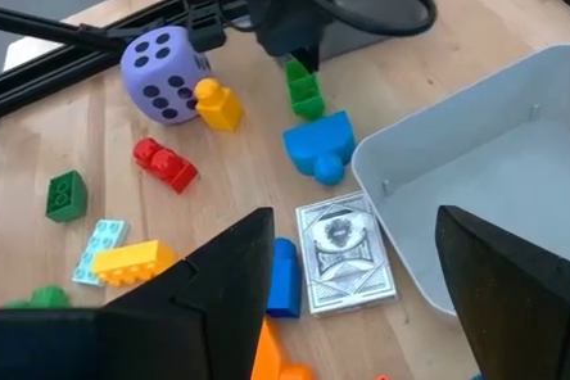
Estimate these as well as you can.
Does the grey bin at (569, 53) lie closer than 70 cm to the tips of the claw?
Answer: yes
